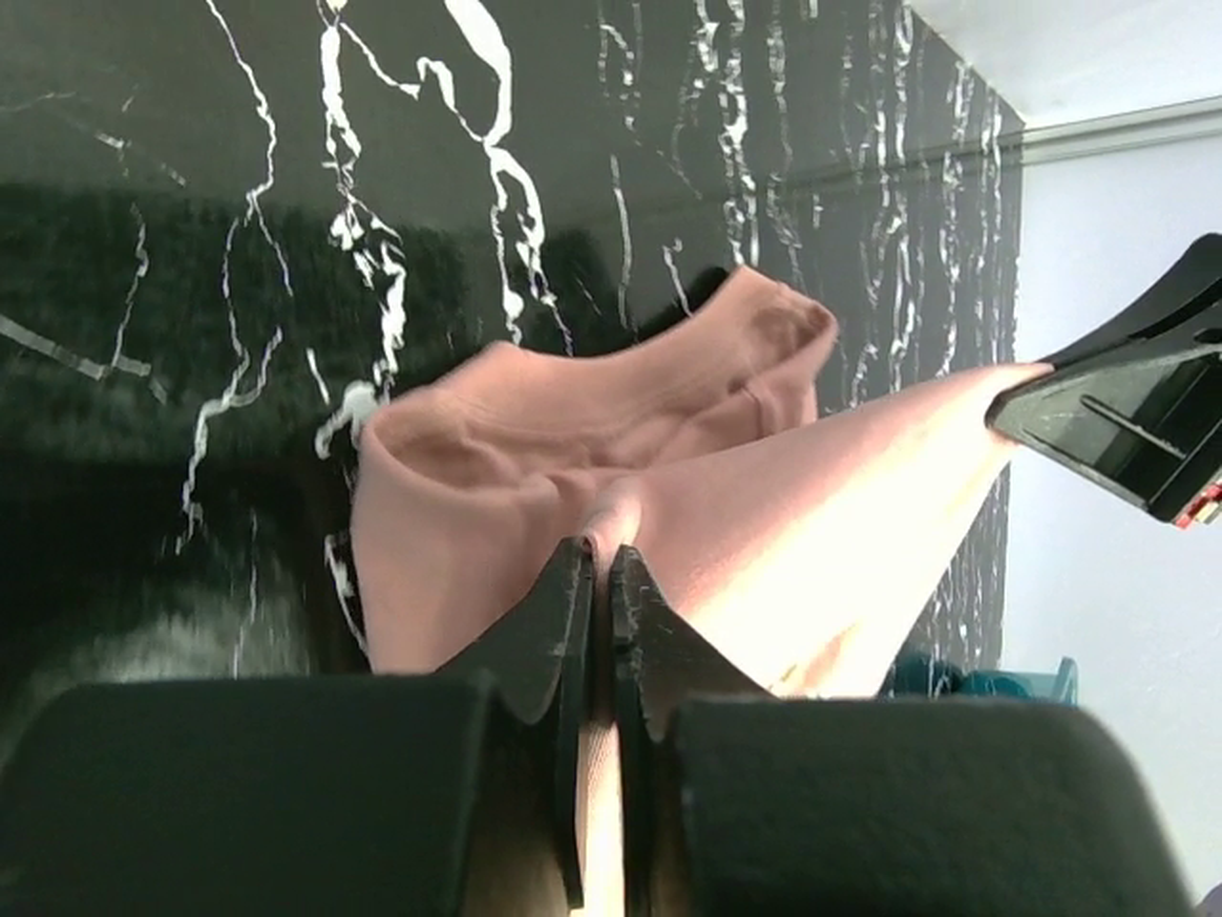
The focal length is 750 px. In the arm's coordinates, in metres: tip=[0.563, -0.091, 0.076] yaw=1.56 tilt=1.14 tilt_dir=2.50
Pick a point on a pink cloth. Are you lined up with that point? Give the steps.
Pink cloth: at (485, 467)
Where the gripper would land if lowered vertically: (410, 533)
Gap right in the picture ≈ 0.003 m
Gap up in the picture ≈ 0.017 m
Picture right, in the arm's axes = (cos(yaw), sin(yaw)) = (cos(1.56), sin(1.56)) = (0.011, 1.000)
Picture up, in the arm's axes = (-sin(yaw), cos(yaw)) = (-1.000, 0.011)
Move = gap right · picture right + gap up · picture up = 0.003 · (0.011, 1.000) + 0.017 · (-1.000, 0.011) = (-0.017, 0.003) m
Target = tip + move = (0.563, -0.091) + (-0.017, 0.003) = (0.546, -0.088) m
Length of the move = √((-0.017)² + 0.003²) = 0.017 m
Lined up (within 0.02 m)? 0.017 < 0.02, so yes
